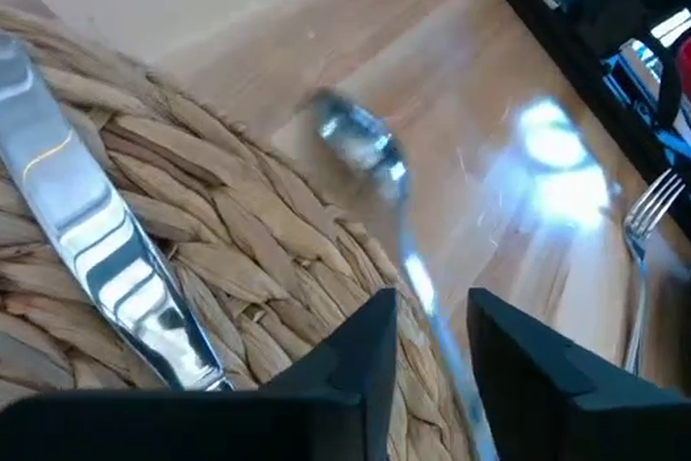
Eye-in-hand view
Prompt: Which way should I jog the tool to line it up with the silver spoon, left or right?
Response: Left

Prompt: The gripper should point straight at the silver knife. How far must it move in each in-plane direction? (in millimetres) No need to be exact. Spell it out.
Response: Left: eighty-nine millimetres, up: fourteen millimetres

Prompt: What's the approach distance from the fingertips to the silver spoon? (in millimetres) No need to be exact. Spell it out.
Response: Ninety-two millimetres

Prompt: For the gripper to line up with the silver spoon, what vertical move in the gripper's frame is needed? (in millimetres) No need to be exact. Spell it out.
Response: Up: nineteen millimetres

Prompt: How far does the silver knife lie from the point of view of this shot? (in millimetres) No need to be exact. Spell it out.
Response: One hundred fifteen millimetres

